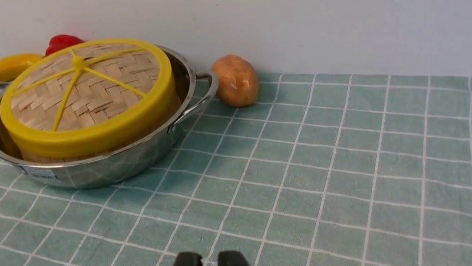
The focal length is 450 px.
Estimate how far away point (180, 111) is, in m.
0.53
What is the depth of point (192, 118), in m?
0.64
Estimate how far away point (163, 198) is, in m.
0.52
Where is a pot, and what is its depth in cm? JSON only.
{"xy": [100, 171], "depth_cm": 50.6}
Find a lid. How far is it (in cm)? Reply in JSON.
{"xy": [84, 100], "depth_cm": 52.9}
